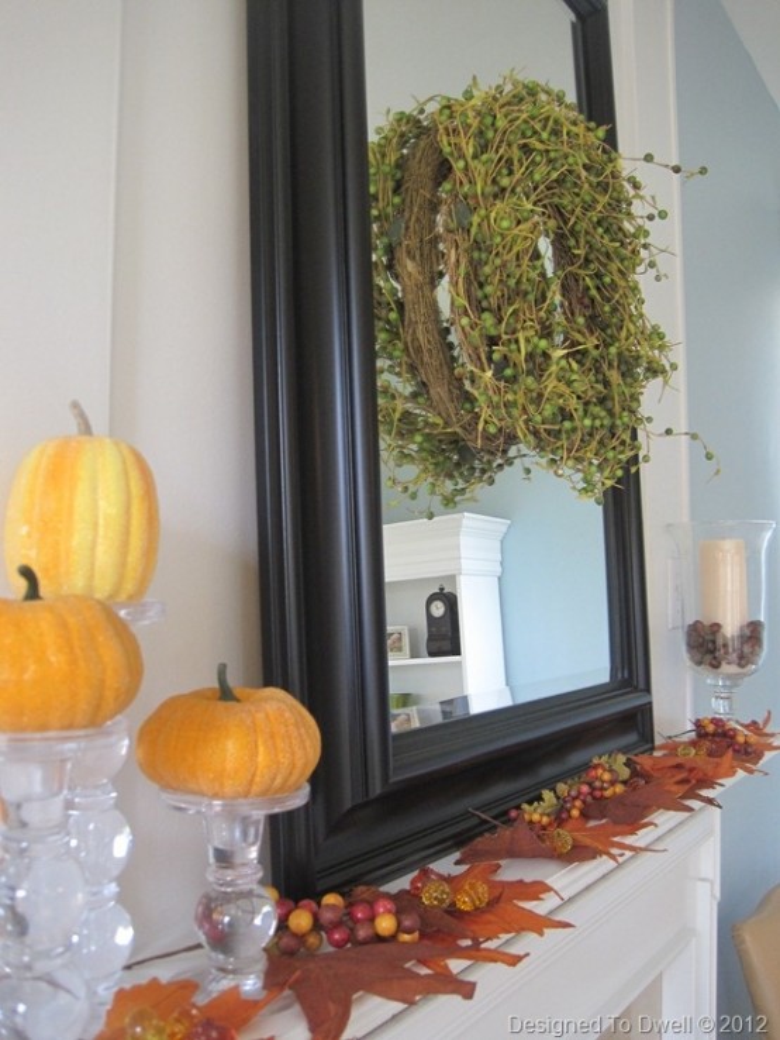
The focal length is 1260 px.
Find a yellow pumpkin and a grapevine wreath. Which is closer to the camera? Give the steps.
Yellow pumpkin: at (230, 741), depth ≈ 90.4 cm
Grapevine wreath: at (510, 292), depth ≈ 133.4 cm
Comparison: 90.4 < 133.4
Closer: yellow pumpkin
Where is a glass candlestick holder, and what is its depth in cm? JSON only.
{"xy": [100, 860], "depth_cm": 87.9}
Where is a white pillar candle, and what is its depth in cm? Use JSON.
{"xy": [722, 584], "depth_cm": 176.6}
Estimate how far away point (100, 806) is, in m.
0.891
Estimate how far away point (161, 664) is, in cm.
103.5
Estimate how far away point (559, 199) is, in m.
1.390
